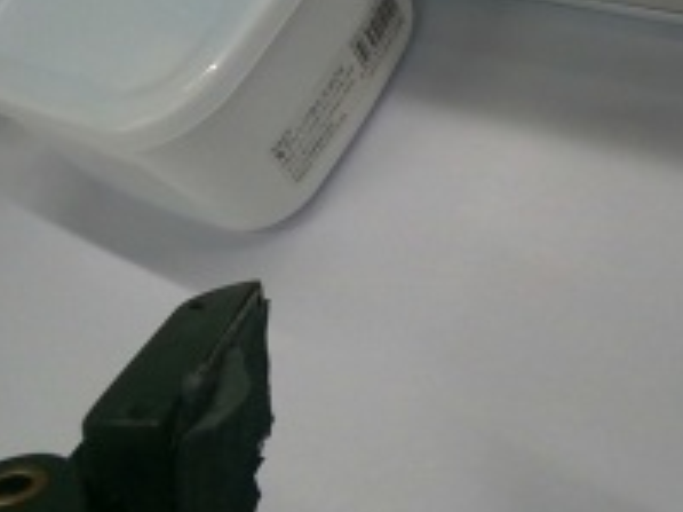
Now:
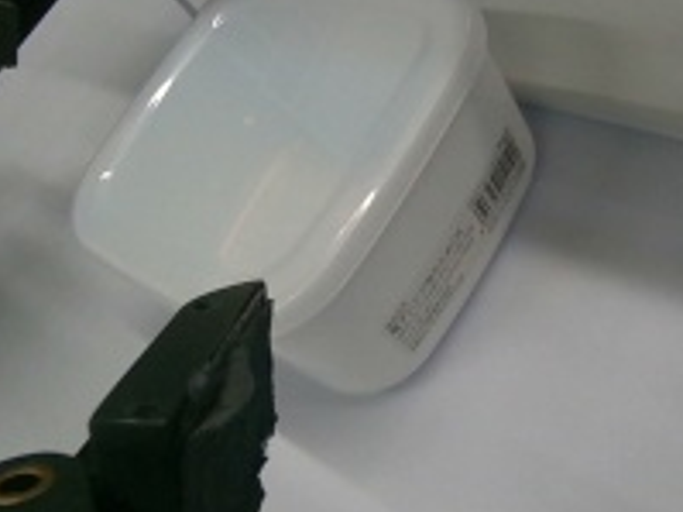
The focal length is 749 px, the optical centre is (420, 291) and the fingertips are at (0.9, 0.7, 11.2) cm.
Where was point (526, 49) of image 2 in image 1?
out of view
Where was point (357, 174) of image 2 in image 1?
out of view
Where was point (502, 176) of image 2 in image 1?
[382, 26]
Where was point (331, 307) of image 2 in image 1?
[209, 124]
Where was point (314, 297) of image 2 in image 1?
[191, 112]
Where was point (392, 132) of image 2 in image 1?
out of view
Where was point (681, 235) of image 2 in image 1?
[559, 85]
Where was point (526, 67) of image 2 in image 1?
out of view
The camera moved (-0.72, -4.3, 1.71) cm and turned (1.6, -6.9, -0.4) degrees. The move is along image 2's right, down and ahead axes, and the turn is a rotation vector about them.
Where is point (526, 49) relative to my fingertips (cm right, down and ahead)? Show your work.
Same point in image 1: out of view, so can't triangulate
Depth ≈ 24.8 cm
Right of the camera = (x - centre x) * depth / focal length = (526 - 420) * 24.8 / 749 = 3.5 cm
Down from the camera = (y - centre y) * depth / focal length = (49 - 291) * 24.8 / 749 = -8.0 cm
Offset = (right, down, depth) - fingertips = (3.5, -8.0, 24.8) - (0.9, 0.7, 11.2) = (2.6, -8.7, 13.6) cm
Between the fingers? no
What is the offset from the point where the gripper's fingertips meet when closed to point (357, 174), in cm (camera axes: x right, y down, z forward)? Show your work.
Same point in image 1: out of view, so can't triangulate
Depth ≈ 18.5 cm
Right of the camera = (x - centre x) * depth / focal length = (357 - 420) * 18.5 / 749 = -1.6 cm
Down from the camera = (y - centre y) * depth / focal length = (174 - 291) * 18.5 / 749 = -2.9 cm
Offset = (right, down, depth) - fingertips = (-1.6, -2.9, 18.5) - (0.9, 0.7, 11.2) = (-2.5, -3.6, 7.3) cm
Between the fingers? no
